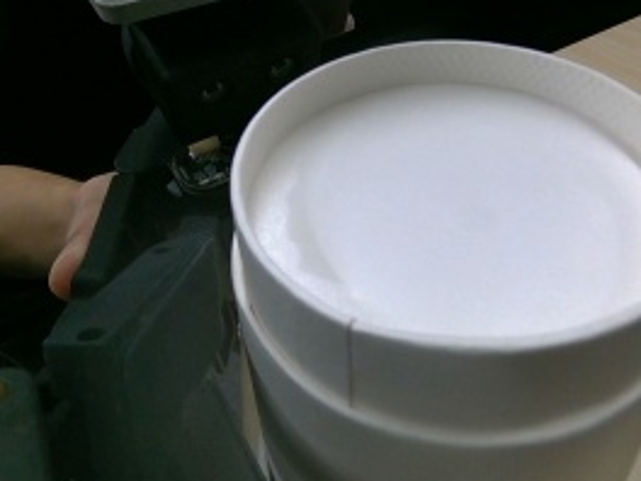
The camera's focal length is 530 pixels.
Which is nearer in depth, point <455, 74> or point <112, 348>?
I'd say point <112, 348>.

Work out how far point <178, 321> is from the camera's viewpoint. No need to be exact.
Close to 79 millimetres.

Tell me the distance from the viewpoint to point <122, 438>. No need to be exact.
Maybe 67 millimetres.

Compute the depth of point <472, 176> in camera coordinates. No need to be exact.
Maybe 75 millimetres.

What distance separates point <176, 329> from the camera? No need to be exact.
Estimated at 78 millimetres.

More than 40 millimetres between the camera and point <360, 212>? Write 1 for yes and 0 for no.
1

